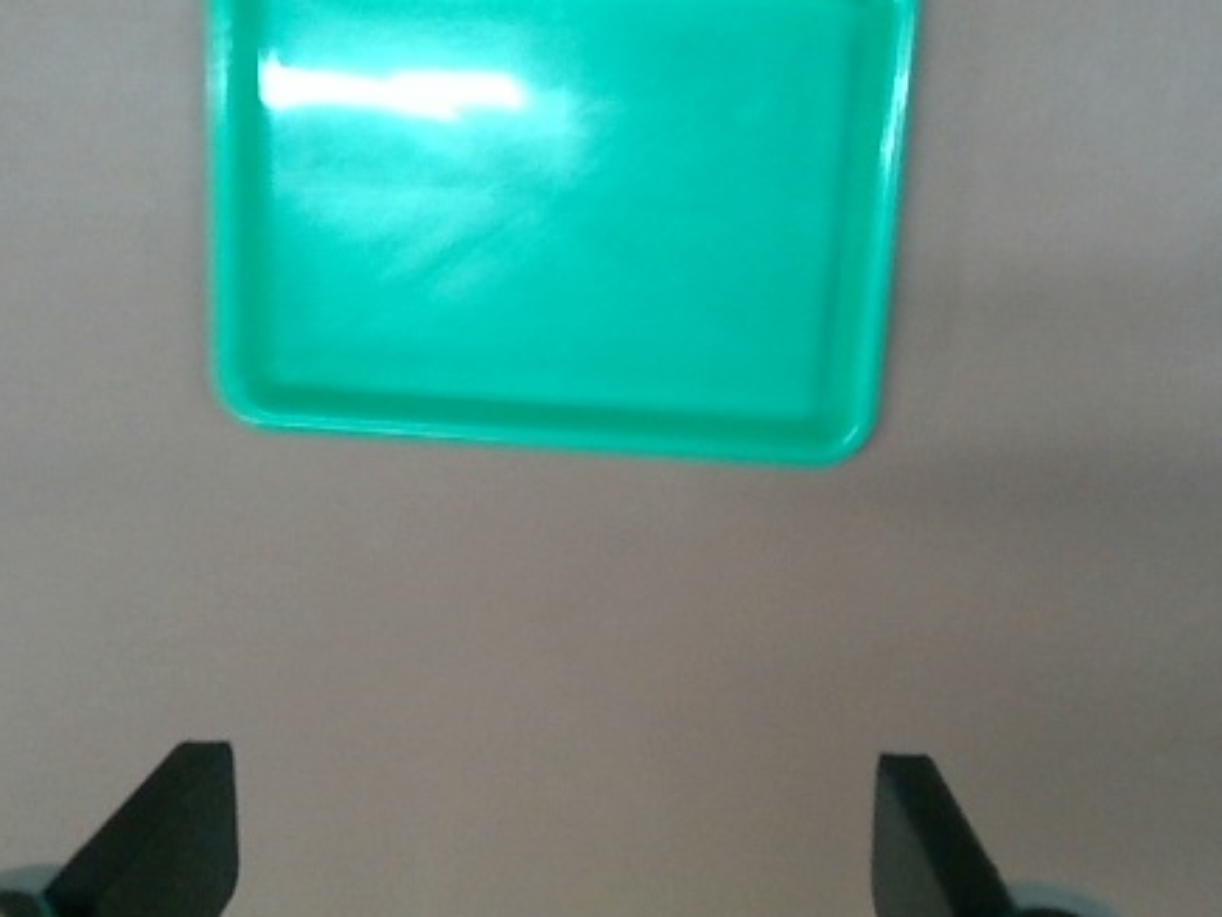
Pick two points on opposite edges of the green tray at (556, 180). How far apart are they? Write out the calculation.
Real span ~ 33.4 cm
Edge pixels: (214, 170), (894, 206)
Apparent span = sqrt((894 - 214)**2 + (206 - 170)**2) = 681 px
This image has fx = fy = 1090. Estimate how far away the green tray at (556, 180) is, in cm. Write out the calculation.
Distance = focal length * real span / apparent span = 1090 * 33.4 / 681 = 53.5 cm
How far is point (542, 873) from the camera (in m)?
0.63
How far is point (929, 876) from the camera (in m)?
0.12
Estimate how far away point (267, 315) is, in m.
0.57
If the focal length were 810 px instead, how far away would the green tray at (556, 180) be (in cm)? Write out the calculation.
Distance = focal length * real span / apparent span = 810 * 33.4 / 681 = 39.7 cm
